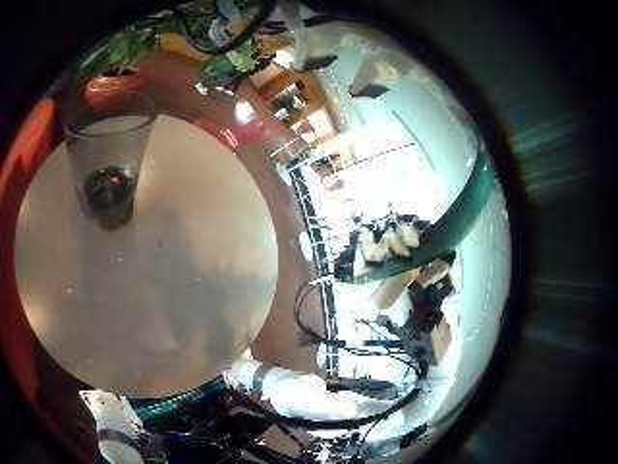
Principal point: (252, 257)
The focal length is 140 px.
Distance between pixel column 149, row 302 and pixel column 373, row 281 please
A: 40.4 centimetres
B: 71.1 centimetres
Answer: A
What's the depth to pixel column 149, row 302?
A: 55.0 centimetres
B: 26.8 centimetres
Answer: B
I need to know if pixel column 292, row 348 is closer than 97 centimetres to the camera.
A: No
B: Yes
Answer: A
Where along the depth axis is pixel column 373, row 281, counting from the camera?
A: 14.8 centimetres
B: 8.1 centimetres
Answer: A
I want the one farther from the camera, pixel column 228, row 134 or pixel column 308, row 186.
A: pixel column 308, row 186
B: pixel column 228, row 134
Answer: A
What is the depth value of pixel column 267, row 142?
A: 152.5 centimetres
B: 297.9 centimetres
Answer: B
